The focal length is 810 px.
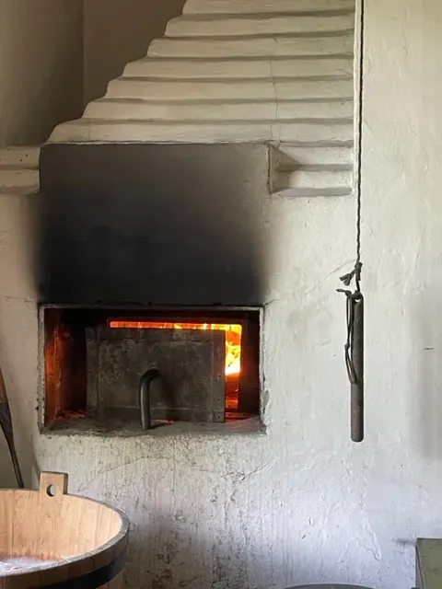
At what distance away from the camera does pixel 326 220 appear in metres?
2.20

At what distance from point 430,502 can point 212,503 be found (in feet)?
1.94

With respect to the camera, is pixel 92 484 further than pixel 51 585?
Yes

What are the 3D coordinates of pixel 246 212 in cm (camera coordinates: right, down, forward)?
(7, -23, 222)

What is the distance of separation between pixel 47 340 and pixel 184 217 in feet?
1.79

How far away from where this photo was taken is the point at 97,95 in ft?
10.1

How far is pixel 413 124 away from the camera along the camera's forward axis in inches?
83.7

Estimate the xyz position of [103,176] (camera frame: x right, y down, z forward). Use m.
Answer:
(-0.33, -0.33, 2.25)

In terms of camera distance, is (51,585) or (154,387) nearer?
(51,585)

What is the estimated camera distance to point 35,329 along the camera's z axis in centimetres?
230

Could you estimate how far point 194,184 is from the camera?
223cm

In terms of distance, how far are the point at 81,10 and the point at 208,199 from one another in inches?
48.3

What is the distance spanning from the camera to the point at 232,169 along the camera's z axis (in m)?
2.21

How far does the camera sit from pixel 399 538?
2.18 metres

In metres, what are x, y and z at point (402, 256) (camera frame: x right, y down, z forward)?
(0.48, -0.10, 2.15)

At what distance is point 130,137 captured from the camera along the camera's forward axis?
226 centimetres

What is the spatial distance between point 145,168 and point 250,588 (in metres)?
1.20

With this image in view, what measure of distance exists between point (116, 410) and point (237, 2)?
1244 mm

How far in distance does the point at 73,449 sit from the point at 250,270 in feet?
2.35

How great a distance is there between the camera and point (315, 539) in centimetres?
221
